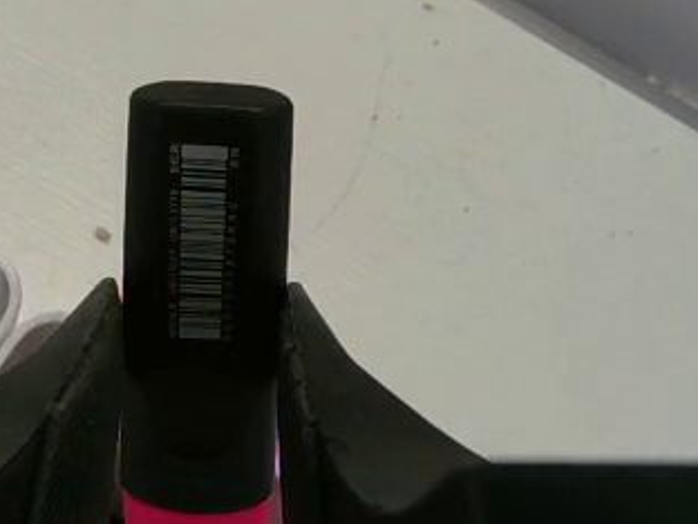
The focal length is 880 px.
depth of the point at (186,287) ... 5.3 inches
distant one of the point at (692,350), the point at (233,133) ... the point at (692,350)
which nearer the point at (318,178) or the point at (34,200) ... the point at (34,200)
